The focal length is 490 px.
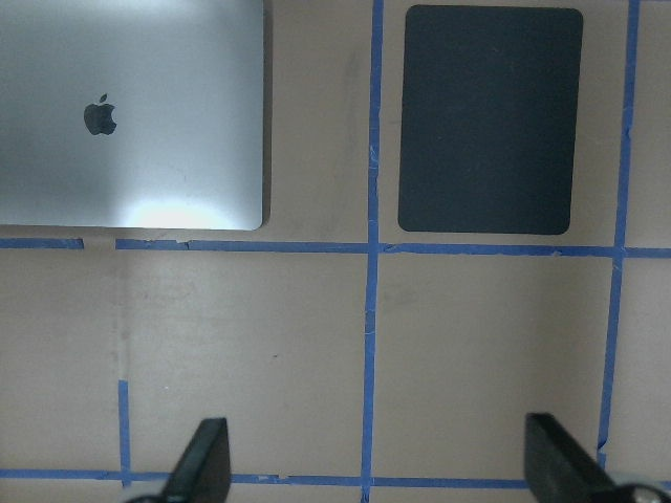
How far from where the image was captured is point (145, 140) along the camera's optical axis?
0.46m

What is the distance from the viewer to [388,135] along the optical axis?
46.0cm

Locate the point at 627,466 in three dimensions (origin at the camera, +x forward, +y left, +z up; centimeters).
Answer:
(49.4, -29.5, -22.0)

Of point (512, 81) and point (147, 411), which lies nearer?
point (512, 81)

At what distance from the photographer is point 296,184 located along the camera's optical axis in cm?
46.6

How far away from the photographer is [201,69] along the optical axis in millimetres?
449

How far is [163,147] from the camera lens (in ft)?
1.50

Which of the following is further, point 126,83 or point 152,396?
point 152,396

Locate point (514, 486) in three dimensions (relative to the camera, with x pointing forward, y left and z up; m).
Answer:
(0.497, -0.180, -0.240)

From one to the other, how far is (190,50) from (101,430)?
0.38m

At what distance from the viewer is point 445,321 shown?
47.9cm

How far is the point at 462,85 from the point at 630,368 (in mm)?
324

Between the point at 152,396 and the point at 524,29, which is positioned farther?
the point at 152,396

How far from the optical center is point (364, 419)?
19.31 inches

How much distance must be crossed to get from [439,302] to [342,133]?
7.41 inches

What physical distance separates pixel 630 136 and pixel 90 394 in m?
0.58

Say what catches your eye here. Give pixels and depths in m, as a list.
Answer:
- notebook (132, 114): 0.453 m

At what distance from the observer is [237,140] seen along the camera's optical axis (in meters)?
0.46
